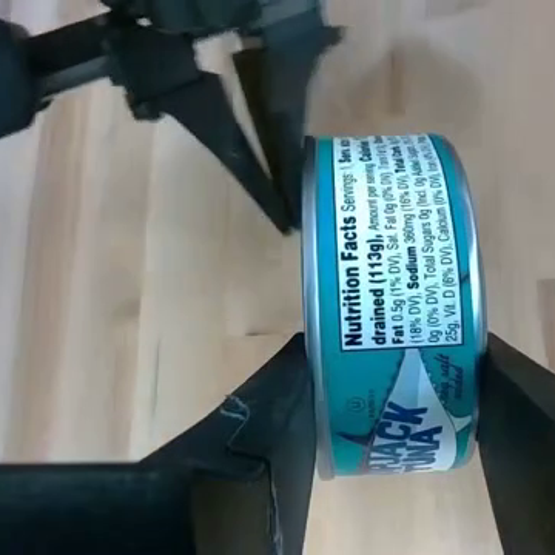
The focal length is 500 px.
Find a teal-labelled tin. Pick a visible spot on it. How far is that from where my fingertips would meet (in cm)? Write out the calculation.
Where the fingertips would meet: at (402, 359), depth ≈ 10.9 cm
Teal-labelled tin: at (390, 301), depth ≈ 9.0 cm
Forward = object depth − fingertip depth = 9.0 − 10.9 = -1.9 cm
Right of the fingertips ≈ -0.4 cm
Down from the fingertips ≈ -1.4 cm
Distance = √(forward² + right² + down²) = √((-1.9)² + (-0.4)² + (-1.4)²) = 2.4 cm
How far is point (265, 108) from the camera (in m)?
0.177
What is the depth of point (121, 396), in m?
0.228
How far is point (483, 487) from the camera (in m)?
0.178
